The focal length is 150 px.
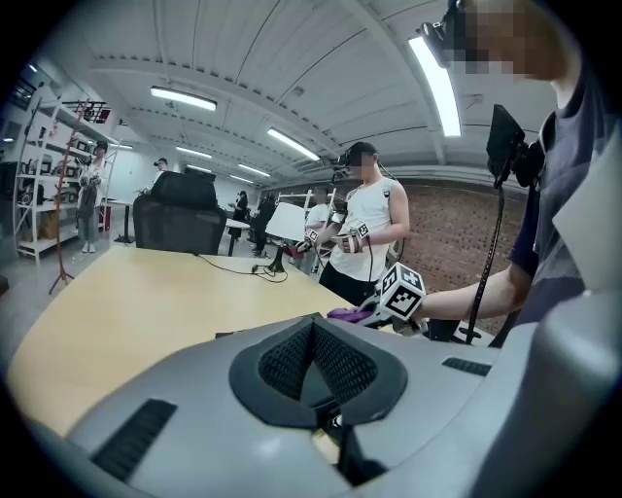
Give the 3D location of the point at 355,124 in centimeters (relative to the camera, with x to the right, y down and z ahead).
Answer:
(75.2, -211.7, 203.9)

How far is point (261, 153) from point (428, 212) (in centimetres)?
434.4

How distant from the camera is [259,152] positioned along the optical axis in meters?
3.60

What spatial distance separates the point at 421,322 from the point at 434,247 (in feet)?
8.87

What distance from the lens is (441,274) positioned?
2.00 metres

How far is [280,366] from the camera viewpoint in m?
0.07

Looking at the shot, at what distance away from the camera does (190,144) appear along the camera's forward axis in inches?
134.11

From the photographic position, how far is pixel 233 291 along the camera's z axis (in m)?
0.47

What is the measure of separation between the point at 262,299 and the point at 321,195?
6.984 ft

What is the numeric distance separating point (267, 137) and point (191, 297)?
4029mm

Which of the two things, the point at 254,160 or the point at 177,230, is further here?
the point at 254,160

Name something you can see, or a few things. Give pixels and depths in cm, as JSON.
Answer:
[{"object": "cloth", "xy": [349, 314], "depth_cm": 34.3}]

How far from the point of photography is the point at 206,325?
11.10 inches

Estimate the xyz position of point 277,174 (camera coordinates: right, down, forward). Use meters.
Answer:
(-1.221, -2.619, 4.865)

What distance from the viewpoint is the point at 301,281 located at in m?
0.75

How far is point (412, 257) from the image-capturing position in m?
2.44

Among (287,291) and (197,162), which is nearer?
(287,291)
